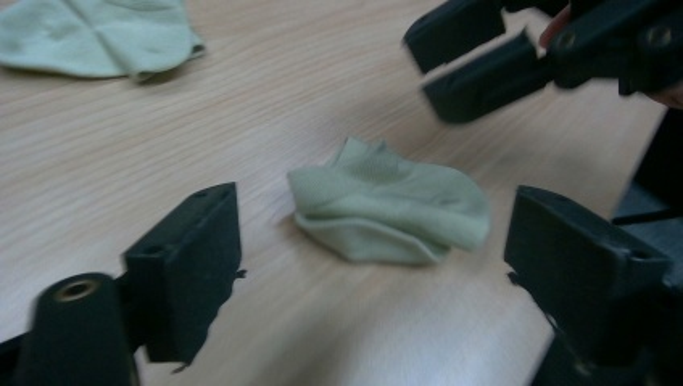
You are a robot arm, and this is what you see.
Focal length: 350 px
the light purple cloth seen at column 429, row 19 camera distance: Not in the image
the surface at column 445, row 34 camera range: 6.1 inches
